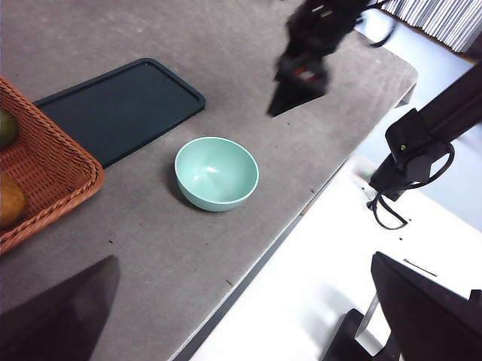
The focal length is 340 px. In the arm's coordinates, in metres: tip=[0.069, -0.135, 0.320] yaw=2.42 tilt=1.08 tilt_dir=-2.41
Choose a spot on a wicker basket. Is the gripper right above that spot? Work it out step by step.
Wicker basket: pixel (46, 172)
Going straight down, the gripper lands: below the picture
Error right in the picture ≈ -0.219 m
Error up in the picture ≈ 0.256 m
Picture right, in the arm's axes = (cos(yaw), sin(yaw)) = (cos(2.42), sin(2.42)) = (-0.751, 0.661)
Picture up, in the arm's axes = (-sin(yaw), cos(yaw)) = (-0.661, -0.751)
Move = error right * picture right + error up * picture up = -0.219 * (-0.751, 0.661) + 0.256 * (-0.661, -0.751) = (-0.005, -0.337) m
Target = tip + move = (0.069, -0.135) + (-0.005, -0.337) = (0.064, -0.472) m
Length of the move = sqrt((-0.005)^2 + (-0.337)^2) = 0.337 m
Lined up (within 0.02 m)? 0.337 >= 0.02, so no
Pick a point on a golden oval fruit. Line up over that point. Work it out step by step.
Golden oval fruit: pixel (10, 200)
Going straight down, the gripper lands: below the picture
Error right in the picture ≈ -0.220 m
Error up in the picture ≈ 0.176 m
Picture right, in the arm's axes = (cos(yaw), sin(yaw)) = (cos(2.42), sin(2.42)) = (-0.751, 0.661)
Picture up, in the arm's axes = (-sin(yaw), cos(yaw)) = (-0.661, -0.751)
Move = error right * picture right + error up * picture up = -0.220 * (-0.751, 0.661) + 0.176 * (-0.661, -0.751) = (0.049, -0.278) m
Target = tip + move = (0.069, -0.135) + (0.049, -0.278) = (0.118, -0.413) m
Length of the move = sqrt(0.049^2 + (-0.278)^2) = 0.282 m
Lined up already (within 0.02 m)? 0.282 >= 0.02, so no
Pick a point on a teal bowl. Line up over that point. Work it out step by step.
Teal bowl: pixel (216, 172)
Going straight down, the gripper lands: below the picture
Error right in the picture ≈ 0.010 m
Error up in the picture ≈ 0.305 m
Picture right, in the arm's axes = (cos(yaw), sin(yaw)) = (cos(2.42), sin(2.42)) = (-0.751, 0.661)
Picture up, in the arm's axes = (-sin(yaw), cos(yaw)) = (-0.661, -0.751)
Move = error right * picture right + error up * picture up = 0.010 * (-0.751, 0.661) + 0.305 * (-0.661, -0.751) = (-0.209, -0.222) m
Target = tip + move = (0.069, -0.135) + (-0.209, -0.222) = (-0.140, -0.357) m
Length of the move = sqrt((-0.209)^2 + (-0.222)^2) = 0.305 m
Lined up already (within 0.02 m)? 0.305 >= 0.02, so no
